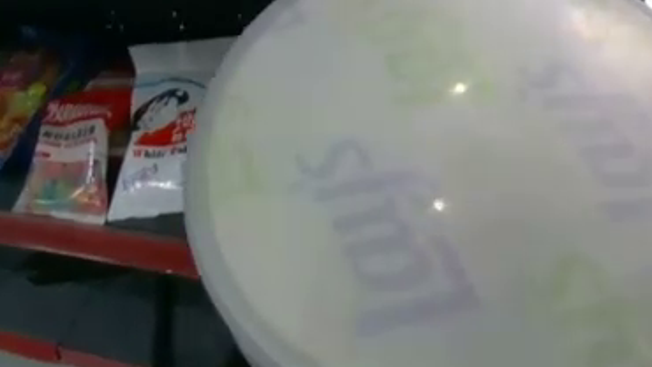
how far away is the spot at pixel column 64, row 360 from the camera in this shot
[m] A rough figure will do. 1.06 m.
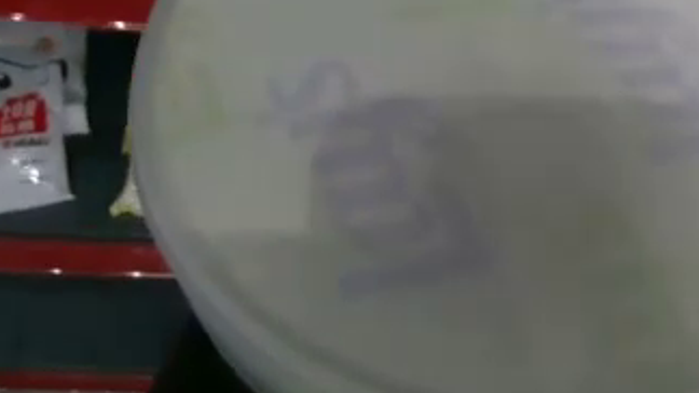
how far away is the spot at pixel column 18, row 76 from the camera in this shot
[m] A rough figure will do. 0.74 m.
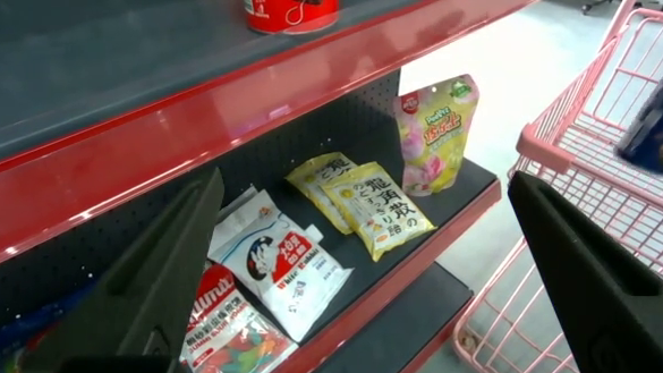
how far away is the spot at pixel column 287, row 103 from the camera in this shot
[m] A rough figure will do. 0.24 m.
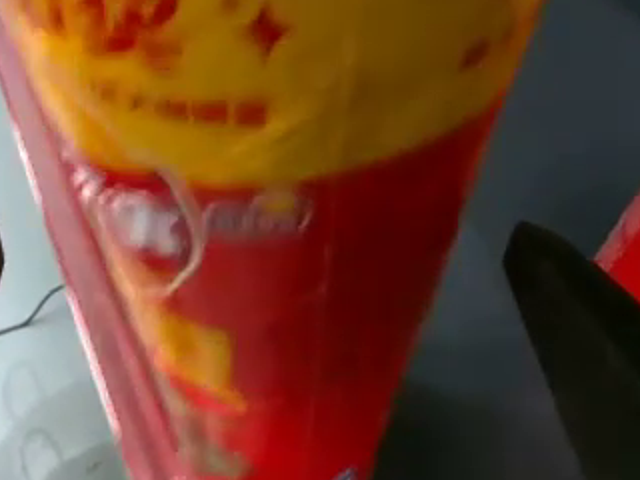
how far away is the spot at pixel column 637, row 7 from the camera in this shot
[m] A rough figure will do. 0.36 m.
